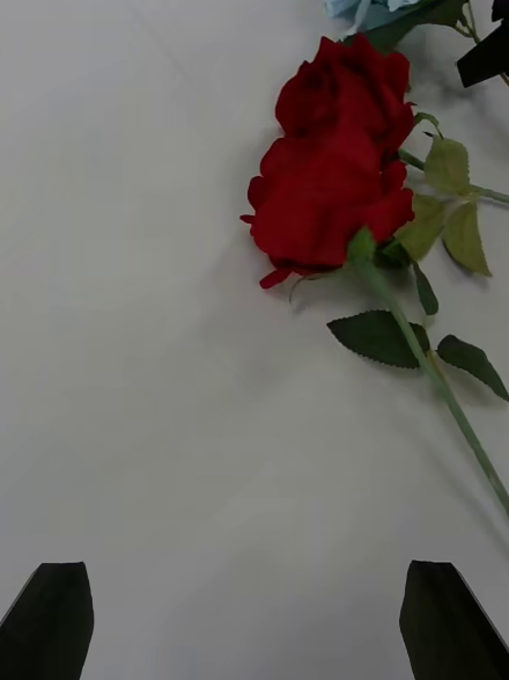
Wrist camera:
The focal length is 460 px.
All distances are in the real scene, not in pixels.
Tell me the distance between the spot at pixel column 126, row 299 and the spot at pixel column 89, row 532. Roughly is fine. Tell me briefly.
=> Straight line: 111 mm.
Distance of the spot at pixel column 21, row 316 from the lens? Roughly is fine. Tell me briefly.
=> Its depth is about 213 mm.
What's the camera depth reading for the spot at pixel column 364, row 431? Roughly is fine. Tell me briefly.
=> 244 mm from the camera.
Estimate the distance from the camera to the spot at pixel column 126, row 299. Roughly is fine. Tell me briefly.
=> 230 mm or so.
